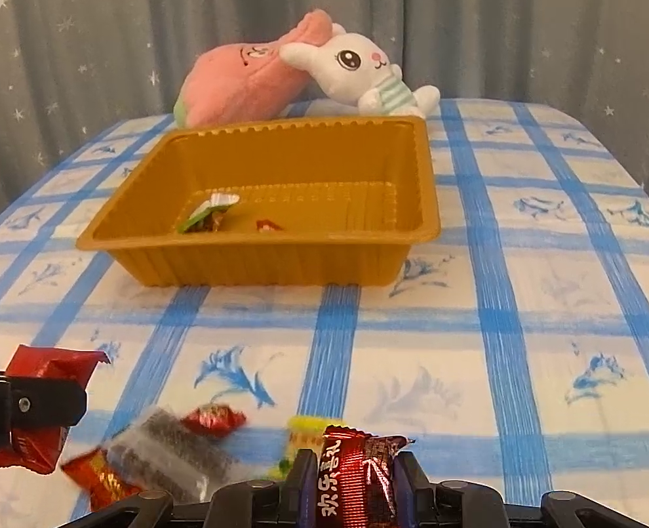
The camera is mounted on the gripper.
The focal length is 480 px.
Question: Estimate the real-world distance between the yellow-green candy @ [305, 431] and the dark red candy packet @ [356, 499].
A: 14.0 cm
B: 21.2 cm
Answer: A: 14.0 cm

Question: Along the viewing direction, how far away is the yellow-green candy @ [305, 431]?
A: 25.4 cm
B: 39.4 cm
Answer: A: 25.4 cm

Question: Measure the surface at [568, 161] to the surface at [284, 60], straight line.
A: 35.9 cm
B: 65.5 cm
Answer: A: 35.9 cm

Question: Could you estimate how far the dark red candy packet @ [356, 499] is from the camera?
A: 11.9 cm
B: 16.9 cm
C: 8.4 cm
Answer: A: 11.9 cm

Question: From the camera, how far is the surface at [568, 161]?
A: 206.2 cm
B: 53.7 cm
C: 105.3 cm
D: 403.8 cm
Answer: B: 53.7 cm

